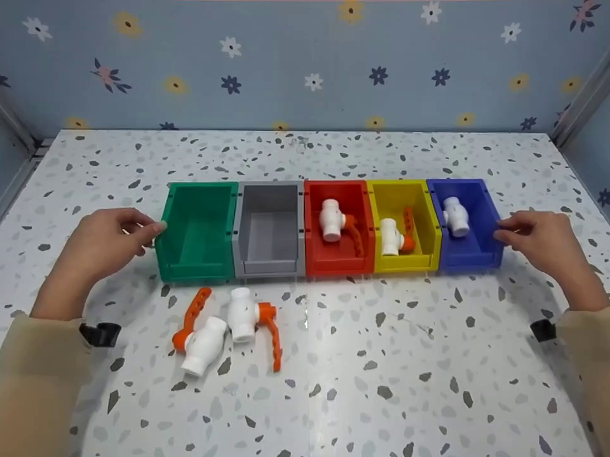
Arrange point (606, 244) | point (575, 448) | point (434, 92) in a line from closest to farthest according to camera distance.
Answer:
point (575, 448)
point (606, 244)
point (434, 92)

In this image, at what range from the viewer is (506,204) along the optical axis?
24.63 inches

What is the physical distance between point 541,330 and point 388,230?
0.26m

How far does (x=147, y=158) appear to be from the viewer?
71.4cm

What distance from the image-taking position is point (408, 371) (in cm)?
44.9

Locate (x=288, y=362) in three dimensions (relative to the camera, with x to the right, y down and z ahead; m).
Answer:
(-0.022, 0.186, 0.466)

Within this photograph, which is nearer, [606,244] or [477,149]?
[606,244]

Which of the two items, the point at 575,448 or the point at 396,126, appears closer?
the point at 575,448

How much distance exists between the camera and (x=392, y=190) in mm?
607

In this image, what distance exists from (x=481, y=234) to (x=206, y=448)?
20.36 inches

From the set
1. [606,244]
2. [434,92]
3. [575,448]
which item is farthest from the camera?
[434,92]

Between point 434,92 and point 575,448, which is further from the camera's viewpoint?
point 434,92

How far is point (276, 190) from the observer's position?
2.013 ft

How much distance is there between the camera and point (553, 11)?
570mm

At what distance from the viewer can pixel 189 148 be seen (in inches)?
28.81

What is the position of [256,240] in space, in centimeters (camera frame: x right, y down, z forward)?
(-8.2, 2.0, 58.5)

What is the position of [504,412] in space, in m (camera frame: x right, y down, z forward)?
(0.263, 0.244, 0.412)

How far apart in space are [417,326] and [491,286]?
0.15 m

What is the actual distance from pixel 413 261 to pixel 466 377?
18.0cm

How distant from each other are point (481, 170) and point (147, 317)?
67.9 centimetres

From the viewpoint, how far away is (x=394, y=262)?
51.6cm

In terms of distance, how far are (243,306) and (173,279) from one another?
12.7 cm

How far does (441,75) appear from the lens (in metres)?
0.67
